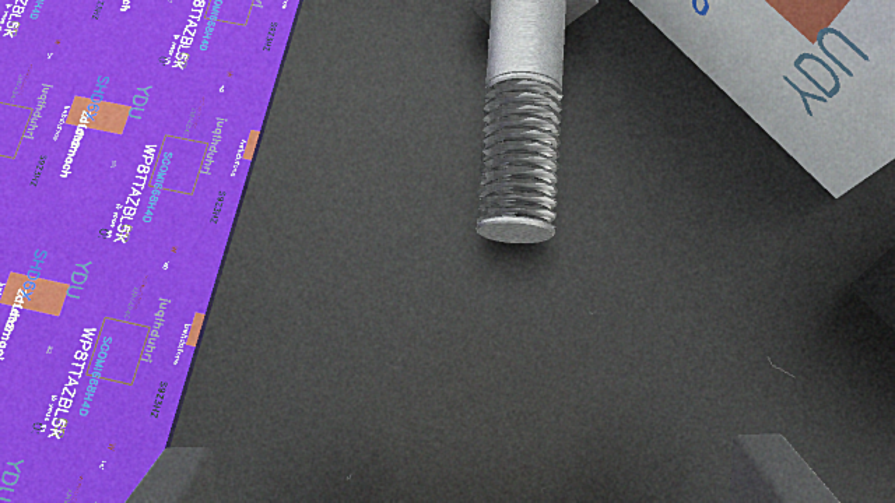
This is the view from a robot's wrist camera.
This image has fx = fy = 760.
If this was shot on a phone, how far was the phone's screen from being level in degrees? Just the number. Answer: 15
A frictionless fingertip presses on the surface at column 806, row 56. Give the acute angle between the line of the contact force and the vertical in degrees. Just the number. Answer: 90
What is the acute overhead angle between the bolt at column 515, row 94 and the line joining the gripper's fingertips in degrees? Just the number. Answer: 84
